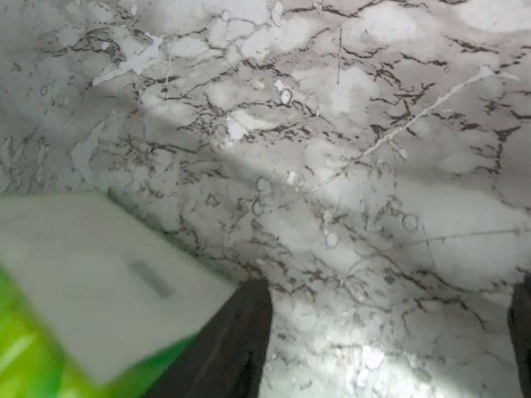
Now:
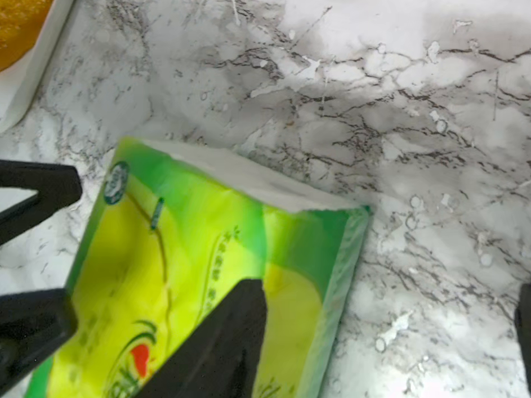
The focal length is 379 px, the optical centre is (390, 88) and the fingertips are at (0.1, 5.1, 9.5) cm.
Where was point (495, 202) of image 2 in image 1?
[340, 174]
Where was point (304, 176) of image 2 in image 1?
[149, 169]
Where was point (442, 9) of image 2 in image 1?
out of view
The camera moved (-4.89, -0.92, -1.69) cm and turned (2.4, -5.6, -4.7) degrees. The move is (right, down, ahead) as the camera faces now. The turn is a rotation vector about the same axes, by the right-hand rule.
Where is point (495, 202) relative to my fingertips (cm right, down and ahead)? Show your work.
Same point in image 1: (340, 174)
Lens distortion: small
Corrected for the turn = (340, 174) rotated by (-2.4, 5.6, 4.7) degrees = (369, 187)
Shift in x = 369 - 495 = -126 px
Pixels from centre = 369 - 390 = -21 px
Depth = (focal length * move right - pixels from centre * move ahead) / shift = (379 * (-4.89) - (-21) * (-1.69)) / (-126) = (-1853.31 - 35.49) / (-126) = -1888.8 / (-126) = 15.0 cm
Right of the camera ~ 4.2 cm
Down from the camera ~ 4.2 cm
Offset = (right, down, depth) - fingertips = (4.2, 4.2, 15.0) - (0.1, 5.1, 9.5) = (4.1, -0.9, 5.5) cm
Would closing now pinch that exact spot? no
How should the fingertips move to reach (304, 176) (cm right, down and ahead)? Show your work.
Same point in image 1: (149, 169)
Lens distortion: small
Corrected for the turn = (149, 169) rotated by (-2.4, 5.6, 4.7) degrees = (190, 163)
Shift in x = 190 - 304 = -114 px
Pixels from centre = 190 - 390 = -200 px
Depth = (focal length * move right - pixels from centre * move ahead) / shift = (379 * (-4.89) - (-200) * (-1.69)) / (-114) = (-1853.31 - 338) / (-114) = -2191.31 / (-114) = 19.2 cm
Right of the camera ~ -4.3 cm
Down from the camera ~ 4.1 cm
Offset = (right, down, depth) - fingertips = (-4.3, 4.1, 19.2) - (0.1, 5.1, 9.5) = (-4.4, -1.0, 9.7) cm
Would closing now pinch that exact spot? no
